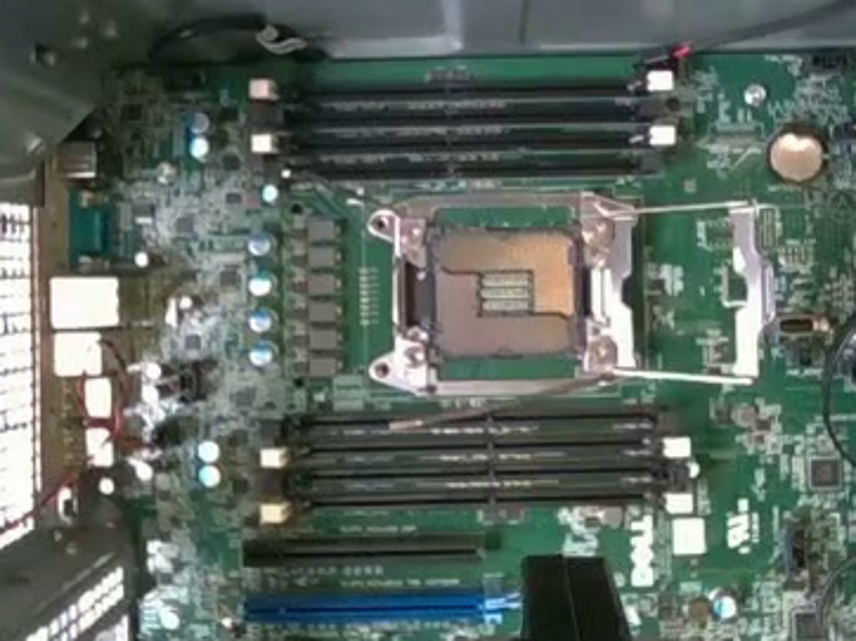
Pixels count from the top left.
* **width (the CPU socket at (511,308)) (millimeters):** 87
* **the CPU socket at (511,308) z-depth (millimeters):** 357
